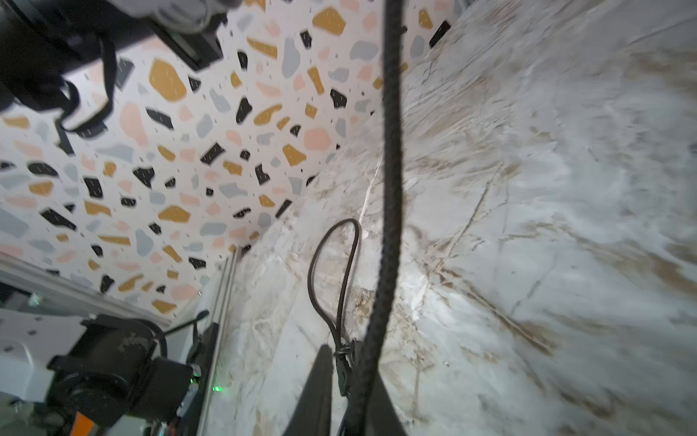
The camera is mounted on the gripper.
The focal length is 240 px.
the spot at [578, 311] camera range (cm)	13
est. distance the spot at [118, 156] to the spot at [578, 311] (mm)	686
